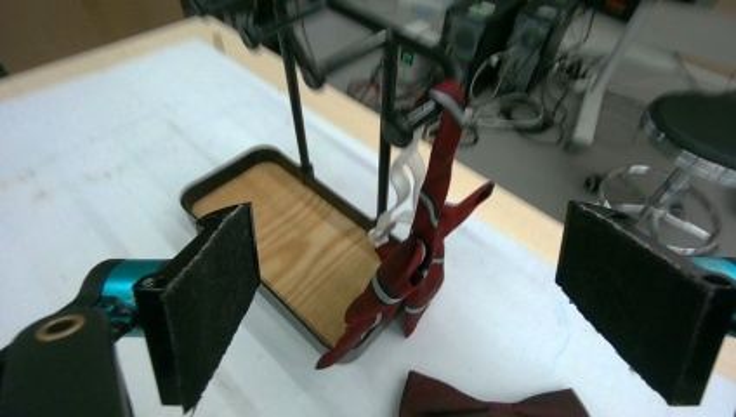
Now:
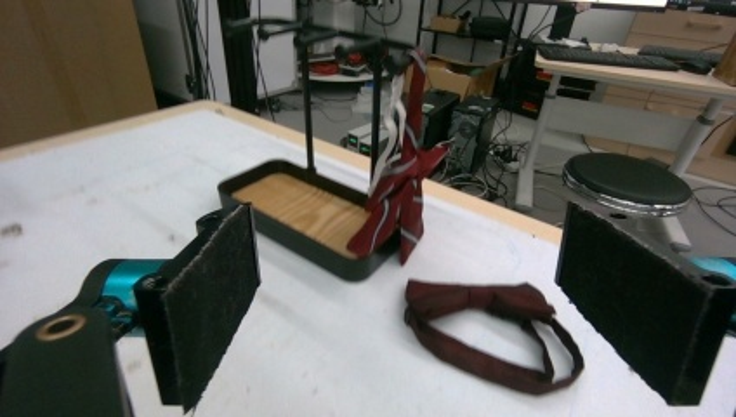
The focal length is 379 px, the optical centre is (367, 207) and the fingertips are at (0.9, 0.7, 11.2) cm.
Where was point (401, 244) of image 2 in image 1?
[406, 320]
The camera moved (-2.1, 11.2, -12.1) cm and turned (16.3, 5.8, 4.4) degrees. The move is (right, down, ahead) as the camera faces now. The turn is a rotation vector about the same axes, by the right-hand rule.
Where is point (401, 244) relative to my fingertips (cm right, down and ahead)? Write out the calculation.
Match in image 1: (406, 320)
Lens distortion: small
With the camera's turn undone = (406, 320) rotated by (-16.3, -5.8, -4.4) degrees = (384, 448)
Shift in y = 448 − 244 = 204 px
Pixels from centre = 448 − 207 = 241 px
Depth = (focal length × move down − pixels from centre × move ahead) ÷ shift = (379 × 11.2 − 241 × (-12.1)) ÷ 204 = (4244.8 − (-2916.1)) ÷ 204 = 7160.9 ÷ 204 = 35.1 cm
Right of the camera = (x − centre x) × depth ÷ focal length = (401 − 367) × 35.1 ÷ 379 = 3.1 cm
Down from the camera = (y − centre y) × depth ÷ focal length = (244 − 207) × 35.1 ÷ 379 = 3.4 cm
From the fingertips = (right, down, depth) − fingertips = (3.1, 3.4, 35.1) − (0.9, 0.7, 11.2) = (2.2, 2.7, 23.9) cm
Is that point where the fingertips would close? no
